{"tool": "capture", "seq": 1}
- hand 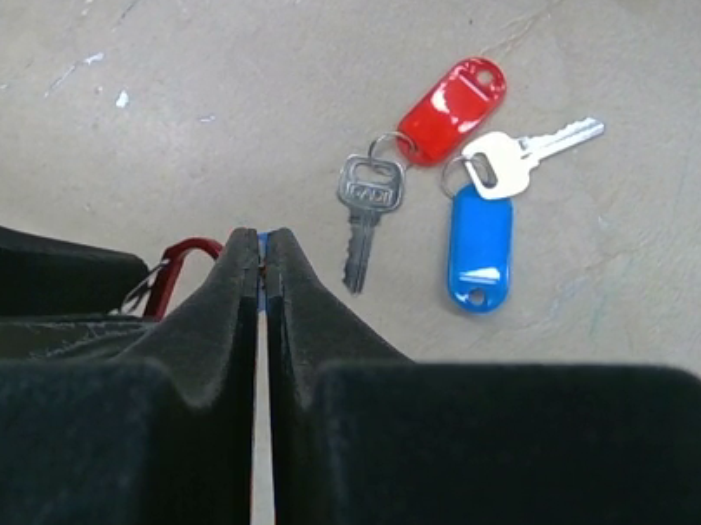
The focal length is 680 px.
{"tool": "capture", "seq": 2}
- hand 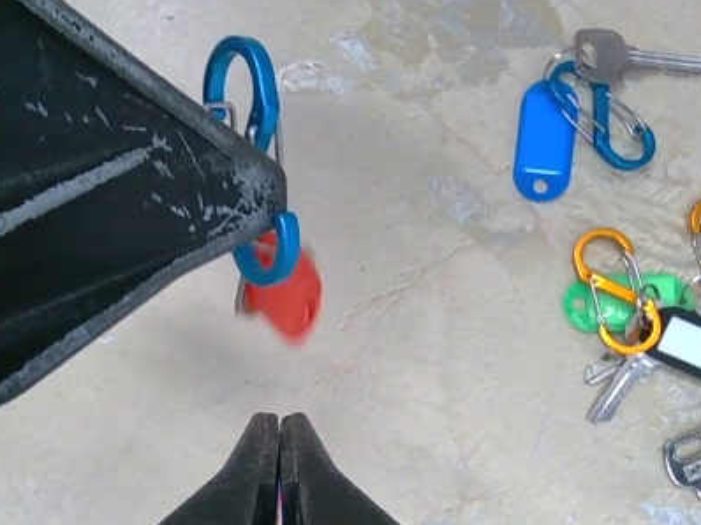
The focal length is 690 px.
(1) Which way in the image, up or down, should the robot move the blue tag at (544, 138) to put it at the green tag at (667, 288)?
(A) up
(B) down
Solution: (B)
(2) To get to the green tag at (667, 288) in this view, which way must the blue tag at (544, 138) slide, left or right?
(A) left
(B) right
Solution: (B)
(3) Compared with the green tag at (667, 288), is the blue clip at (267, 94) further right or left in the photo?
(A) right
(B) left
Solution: (B)
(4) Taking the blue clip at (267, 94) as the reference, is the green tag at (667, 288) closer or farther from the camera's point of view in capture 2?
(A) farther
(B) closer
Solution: (A)
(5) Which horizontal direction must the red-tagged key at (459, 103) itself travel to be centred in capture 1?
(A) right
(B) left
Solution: (B)
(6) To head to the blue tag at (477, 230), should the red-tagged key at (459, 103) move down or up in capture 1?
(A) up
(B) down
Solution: (B)
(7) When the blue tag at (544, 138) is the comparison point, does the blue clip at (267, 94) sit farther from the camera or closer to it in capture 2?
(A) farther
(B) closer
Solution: (B)
